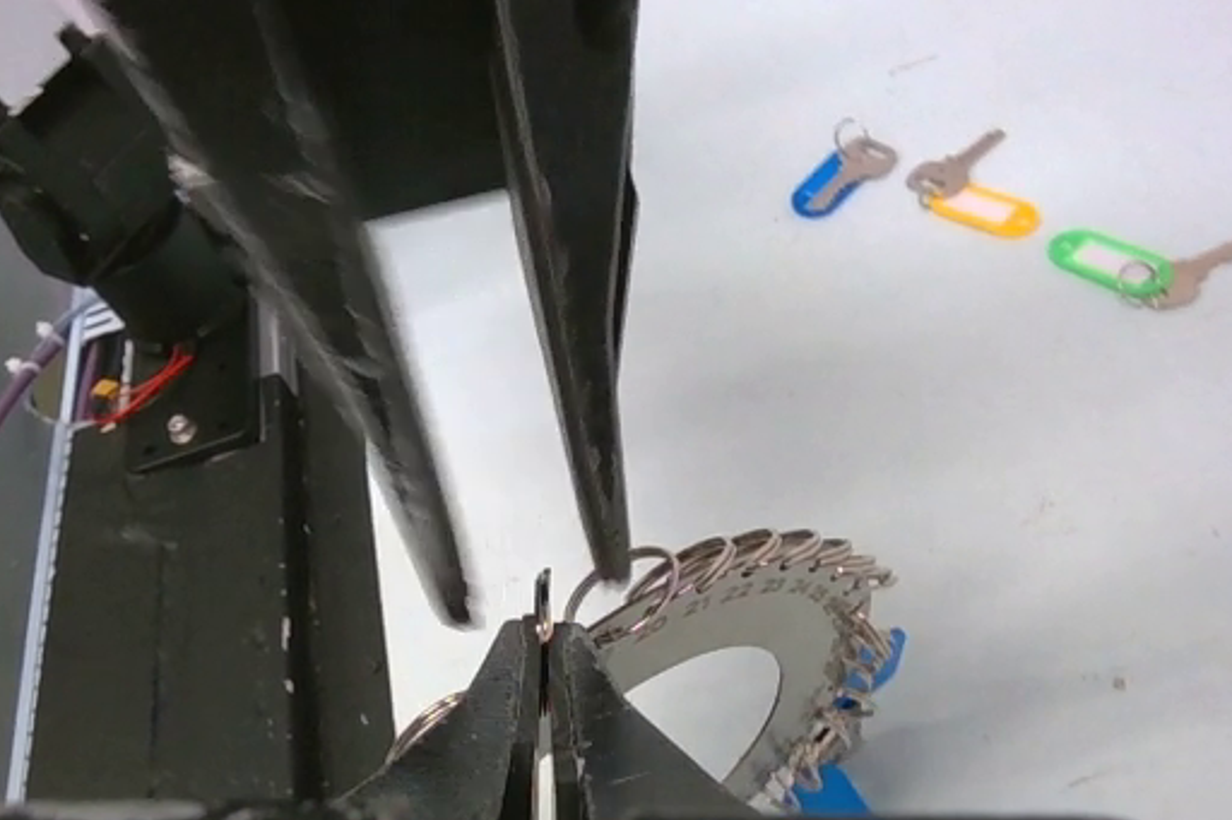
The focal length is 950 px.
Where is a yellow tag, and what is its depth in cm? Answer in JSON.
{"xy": [1002, 215], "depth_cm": 41.4}
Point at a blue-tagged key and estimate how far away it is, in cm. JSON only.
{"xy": [862, 157], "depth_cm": 45.3}
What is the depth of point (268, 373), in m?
0.478
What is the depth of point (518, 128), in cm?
12.2
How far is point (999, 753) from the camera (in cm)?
30.3
